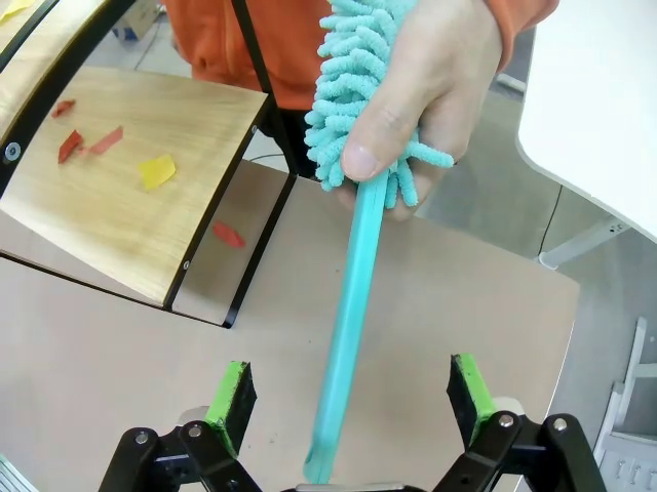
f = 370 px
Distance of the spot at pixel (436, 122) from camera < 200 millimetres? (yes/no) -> Yes.
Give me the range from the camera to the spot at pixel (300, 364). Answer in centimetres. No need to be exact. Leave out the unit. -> 40
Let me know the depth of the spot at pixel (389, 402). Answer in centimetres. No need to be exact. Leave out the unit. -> 38
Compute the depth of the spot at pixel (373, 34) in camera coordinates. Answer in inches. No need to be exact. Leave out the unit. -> 6
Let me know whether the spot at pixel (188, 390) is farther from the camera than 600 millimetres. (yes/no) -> No.
